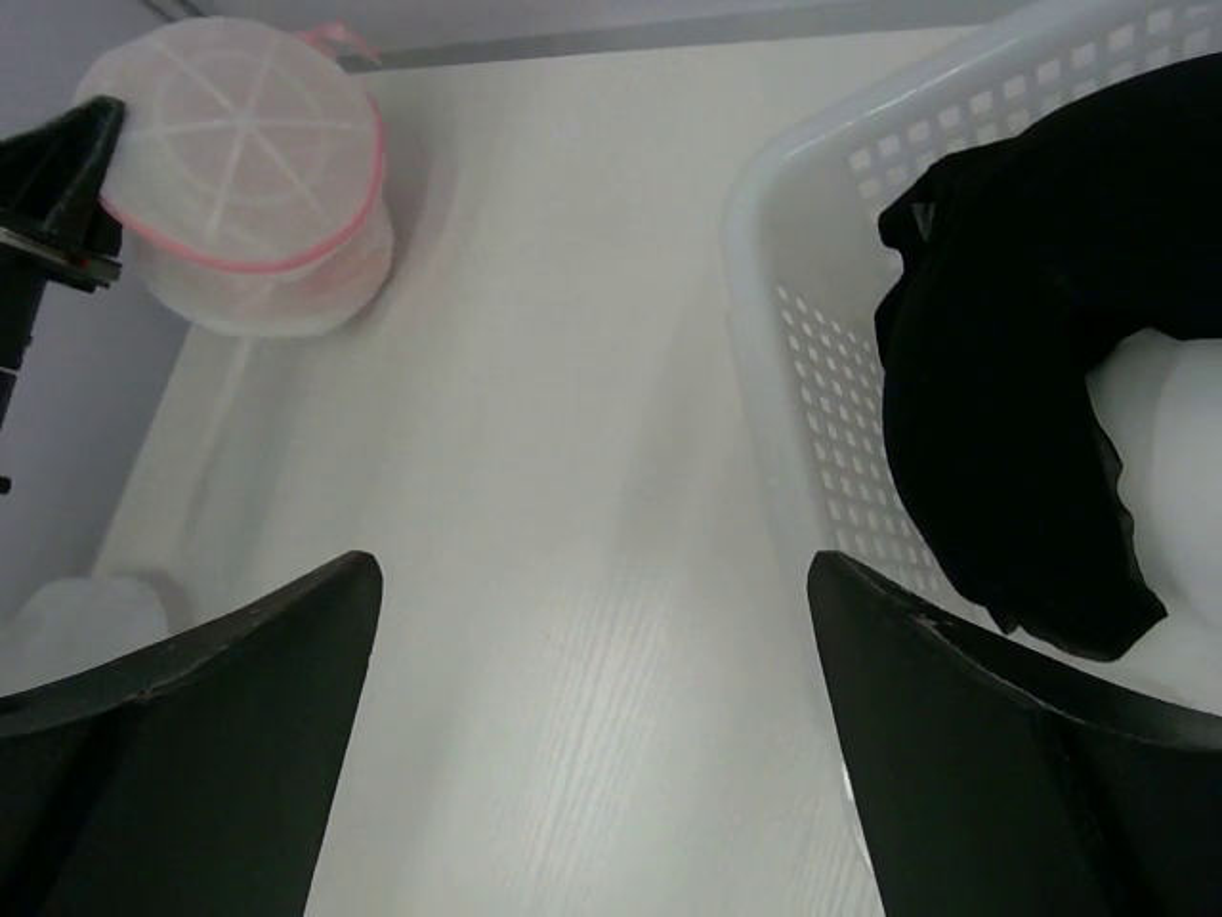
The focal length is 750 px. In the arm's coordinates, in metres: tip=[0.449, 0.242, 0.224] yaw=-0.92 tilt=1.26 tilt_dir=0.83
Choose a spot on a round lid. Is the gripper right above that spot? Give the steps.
Round lid: at (249, 157)
Spot straight below the gripper: (829, 654)
Error right in the picture ≈ -0.270 m
Error up in the picture ≈ 0.276 m
Picture right, in the arm's axes = (cos(yaw), sin(yaw)) = (cos(-0.92), sin(-0.92)) = (0.606, -0.796)
Picture up, in the arm's axes = (-sin(yaw), cos(yaw)) = (0.796, 0.606)
Move = error right × picture right + error up × picture up = -0.270 × (0.606, -0.796) + 0.276 × (0.796, 0.606) = (0.056, 0.382) m
New position = tip + move = (0.449, 0.242) + (0.056, 0.382) = (0.505, 0.624) m
Distance to move = √(0.056² + 0.382²) = 0.386 m
Lined up (within 0.02 m)? 0.386 ≥ 0.02, so no
